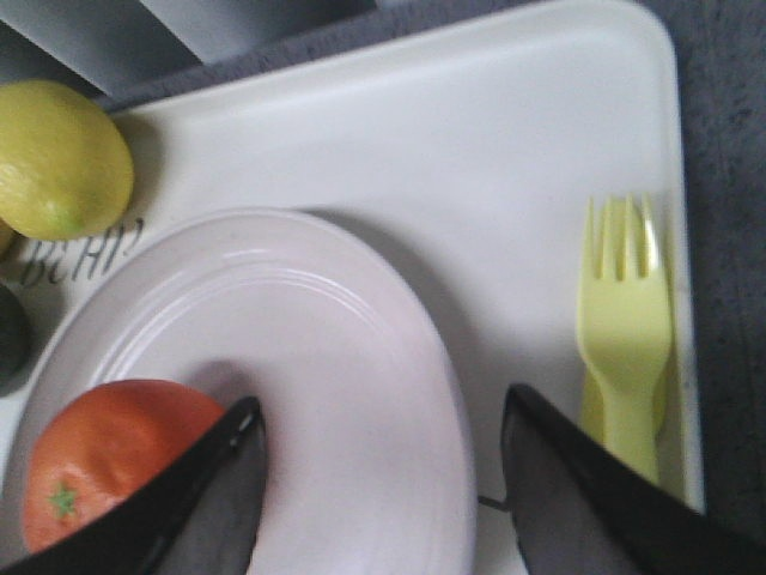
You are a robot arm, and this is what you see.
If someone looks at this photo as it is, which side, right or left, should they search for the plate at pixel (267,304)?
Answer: left
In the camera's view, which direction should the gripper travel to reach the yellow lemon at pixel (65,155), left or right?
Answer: left
